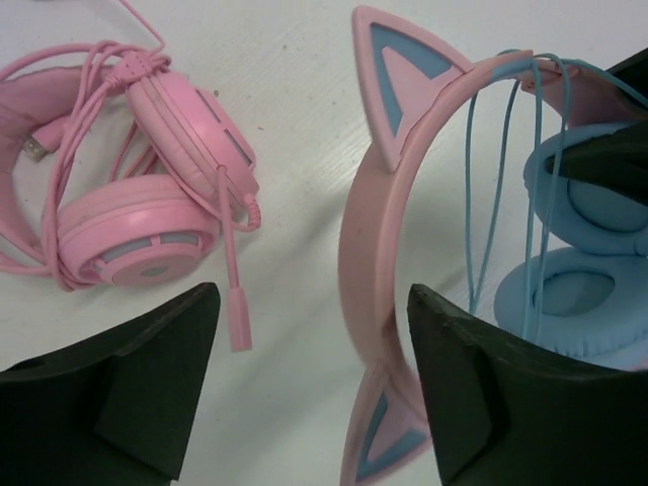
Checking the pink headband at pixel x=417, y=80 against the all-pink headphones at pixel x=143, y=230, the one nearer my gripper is the pink headband.
